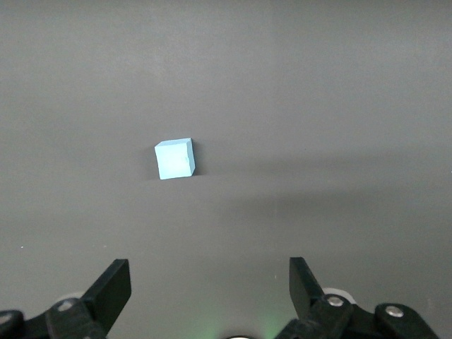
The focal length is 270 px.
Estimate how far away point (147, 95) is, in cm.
52.0
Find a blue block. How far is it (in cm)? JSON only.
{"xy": [174, 159], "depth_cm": 49.0}
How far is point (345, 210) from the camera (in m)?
0.577
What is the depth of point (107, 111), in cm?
52.8
